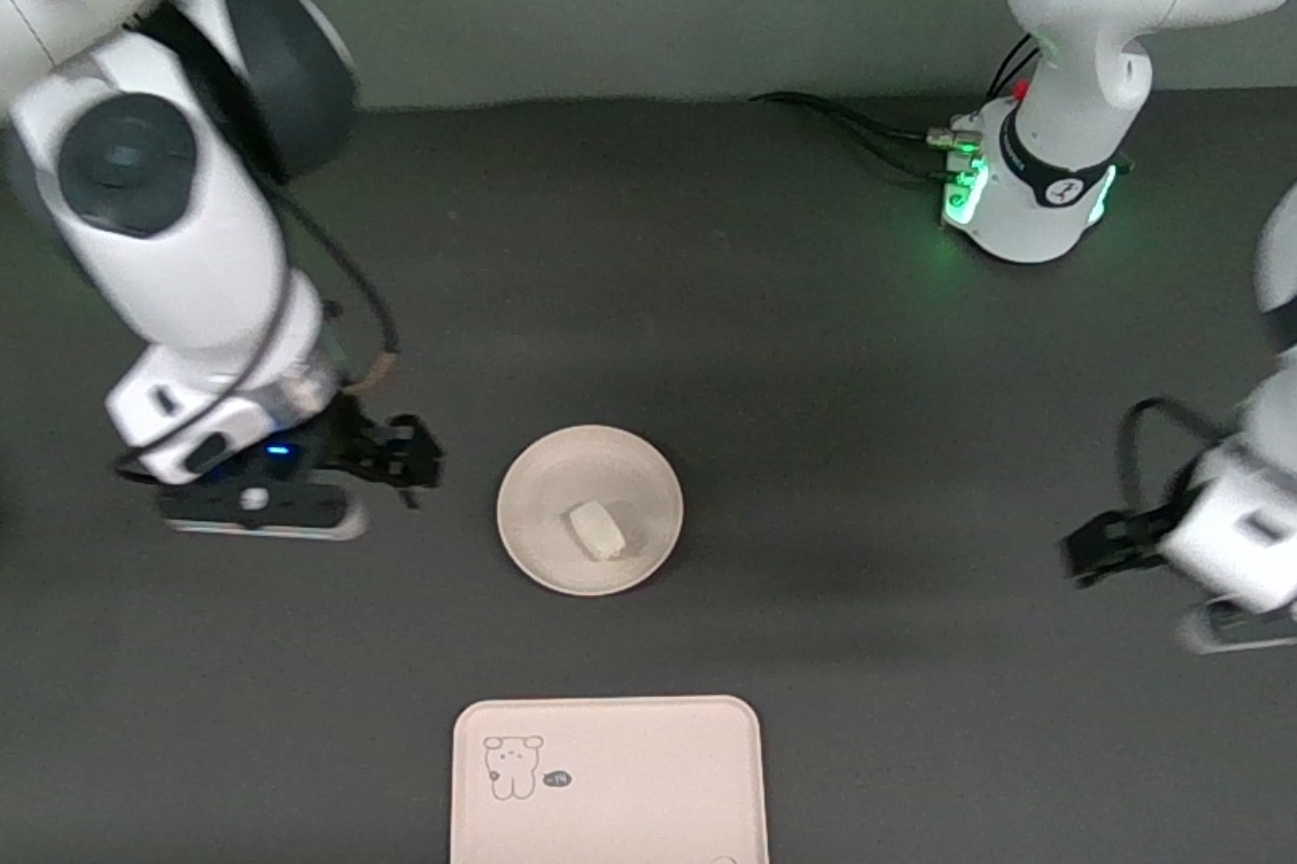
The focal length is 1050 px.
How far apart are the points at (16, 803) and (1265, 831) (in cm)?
121.5
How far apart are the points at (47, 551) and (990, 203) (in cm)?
112.2
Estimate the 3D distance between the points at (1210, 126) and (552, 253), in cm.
82.4
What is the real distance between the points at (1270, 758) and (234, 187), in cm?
105.3
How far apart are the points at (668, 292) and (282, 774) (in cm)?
69.1
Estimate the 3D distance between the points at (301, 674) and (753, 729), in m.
0.466
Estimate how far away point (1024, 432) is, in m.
1.150
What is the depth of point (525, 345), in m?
1.210
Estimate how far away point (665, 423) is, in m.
1.173
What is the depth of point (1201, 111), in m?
1.289
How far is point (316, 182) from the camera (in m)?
1.312
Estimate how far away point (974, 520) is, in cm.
111.9
